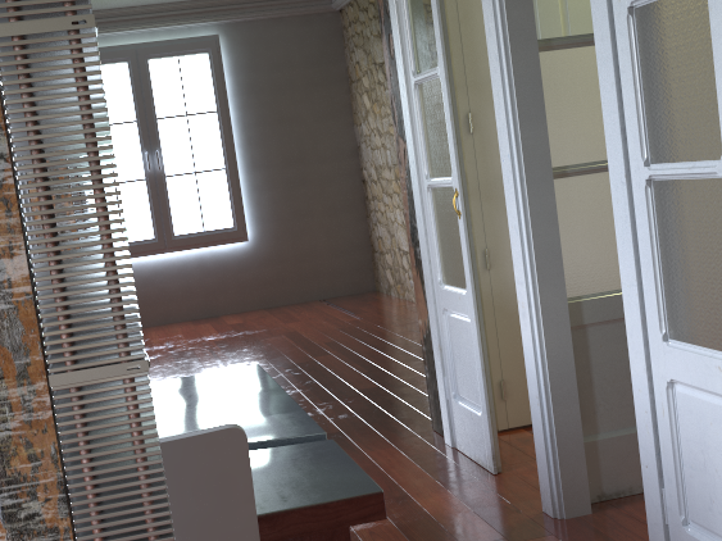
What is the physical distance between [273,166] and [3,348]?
9.88m

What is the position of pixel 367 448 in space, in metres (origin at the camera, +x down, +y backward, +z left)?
(0.81, -5.17, -0.03)

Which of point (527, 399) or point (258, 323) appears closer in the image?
point (527, 399)

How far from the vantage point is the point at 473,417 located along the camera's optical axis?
463 centimetres

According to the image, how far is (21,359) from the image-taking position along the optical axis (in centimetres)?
131

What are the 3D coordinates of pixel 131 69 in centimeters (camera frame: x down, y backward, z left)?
(-188, -1063, 215)

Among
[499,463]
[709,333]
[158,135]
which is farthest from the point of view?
[158,135]

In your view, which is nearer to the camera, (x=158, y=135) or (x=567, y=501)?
(x=567, y=501)

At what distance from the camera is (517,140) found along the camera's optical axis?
3.74m

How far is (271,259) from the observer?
11153 millimetres

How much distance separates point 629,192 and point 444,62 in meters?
1.52

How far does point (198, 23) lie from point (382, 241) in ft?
8.90

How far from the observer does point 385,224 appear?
35.0ft

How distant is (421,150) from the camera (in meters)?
4.79

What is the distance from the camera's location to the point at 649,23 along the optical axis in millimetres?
2786

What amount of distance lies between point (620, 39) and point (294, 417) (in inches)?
50.4

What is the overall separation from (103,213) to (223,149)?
31.8 ft

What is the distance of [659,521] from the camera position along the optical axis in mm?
3078

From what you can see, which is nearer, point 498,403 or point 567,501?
point 567,501

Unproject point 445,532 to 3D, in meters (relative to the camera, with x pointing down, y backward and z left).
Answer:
(0.90, -3.88, -0.29)

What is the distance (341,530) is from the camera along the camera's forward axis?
8.56ft

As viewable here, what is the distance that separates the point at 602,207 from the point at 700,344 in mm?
1227

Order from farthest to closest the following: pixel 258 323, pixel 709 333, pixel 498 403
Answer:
1. pixel 258 323
2. pixel 498 403
3. pixel 709 333
